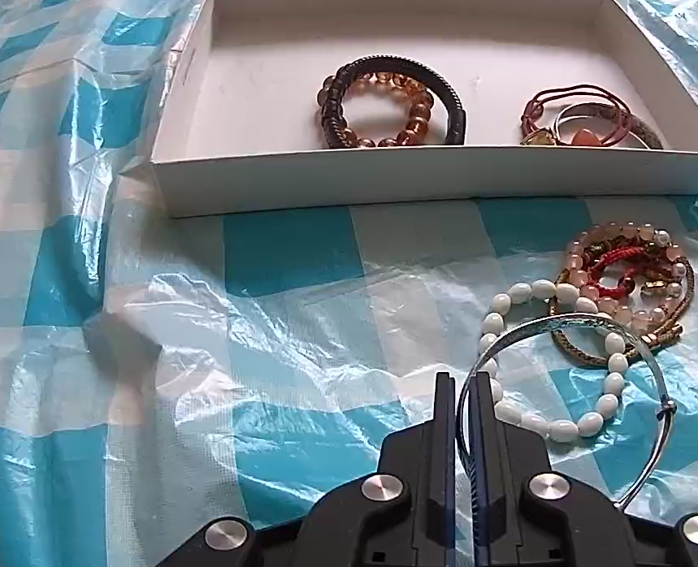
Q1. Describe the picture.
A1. A black gripper is at a silver bangle near several bracelets on a checked plastic cloth, with more bracelets in a shallow white box behind.

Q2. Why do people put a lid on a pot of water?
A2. A lid traps heat so the water boils faster.

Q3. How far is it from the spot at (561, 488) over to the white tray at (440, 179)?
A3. 16.0 cm

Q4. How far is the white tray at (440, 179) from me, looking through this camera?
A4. 21.3 cm

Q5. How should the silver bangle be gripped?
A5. Gently, by its thin rim

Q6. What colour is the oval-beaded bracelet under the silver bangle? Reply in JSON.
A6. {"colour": "white"}

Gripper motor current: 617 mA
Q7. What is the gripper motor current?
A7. 617 mA

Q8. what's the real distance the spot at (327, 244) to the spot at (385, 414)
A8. 7.9 cm

